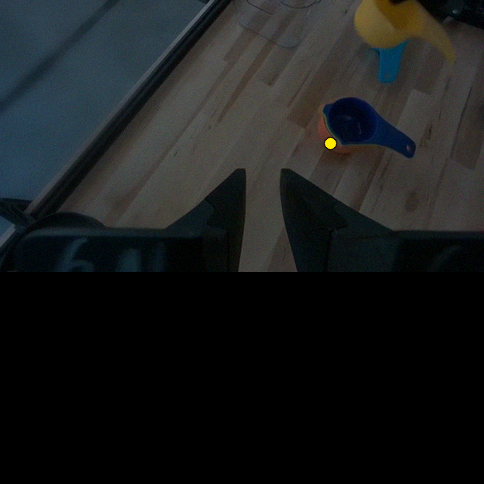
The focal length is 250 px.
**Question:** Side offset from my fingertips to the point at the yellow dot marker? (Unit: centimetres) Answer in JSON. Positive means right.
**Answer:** {"right_cm": 12.6}

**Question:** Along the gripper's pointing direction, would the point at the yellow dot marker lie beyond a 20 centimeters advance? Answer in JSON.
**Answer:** {"estimate": true}

